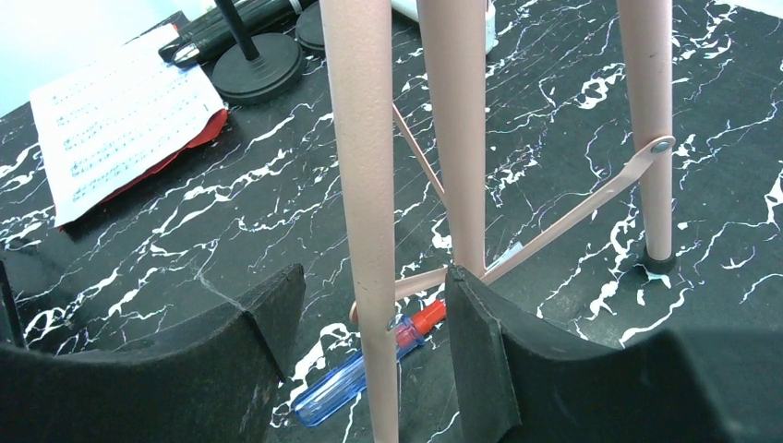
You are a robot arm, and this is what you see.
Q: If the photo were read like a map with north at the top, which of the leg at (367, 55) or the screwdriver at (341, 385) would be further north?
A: the leg
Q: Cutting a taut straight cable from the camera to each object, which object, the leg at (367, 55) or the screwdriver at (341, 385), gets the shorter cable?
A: the leg
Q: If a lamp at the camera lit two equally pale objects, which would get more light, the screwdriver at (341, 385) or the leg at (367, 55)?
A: the leg
